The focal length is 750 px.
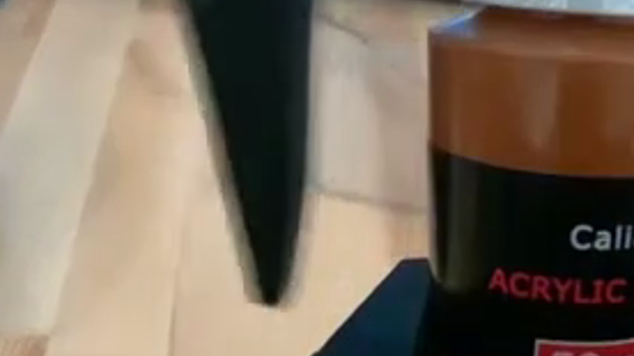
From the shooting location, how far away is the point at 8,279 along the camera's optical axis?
0.34 meters

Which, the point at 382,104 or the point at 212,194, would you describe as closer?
the point at 212,194

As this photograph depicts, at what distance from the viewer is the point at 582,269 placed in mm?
72

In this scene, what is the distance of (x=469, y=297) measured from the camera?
0.08m

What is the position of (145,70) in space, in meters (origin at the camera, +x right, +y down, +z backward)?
(-0.092, -0.060, -0.445)

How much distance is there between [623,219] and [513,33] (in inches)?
0.86

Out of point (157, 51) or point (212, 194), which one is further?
point (157, 51)

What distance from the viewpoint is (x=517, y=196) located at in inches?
2.85

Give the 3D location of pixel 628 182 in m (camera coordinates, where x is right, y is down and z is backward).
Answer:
(0.031, 0.000, -0.070)

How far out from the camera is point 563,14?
2.77 inches

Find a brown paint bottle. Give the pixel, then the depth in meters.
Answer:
[580,189], 0.070 meters

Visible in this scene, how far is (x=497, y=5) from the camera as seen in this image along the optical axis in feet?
0.24

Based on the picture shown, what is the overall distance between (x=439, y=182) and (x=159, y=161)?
325 millimetres

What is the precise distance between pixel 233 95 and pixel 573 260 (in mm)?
50

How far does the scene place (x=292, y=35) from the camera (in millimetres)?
102

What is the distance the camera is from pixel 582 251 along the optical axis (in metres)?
0.07

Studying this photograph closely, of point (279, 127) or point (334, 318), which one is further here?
point (334, 318)
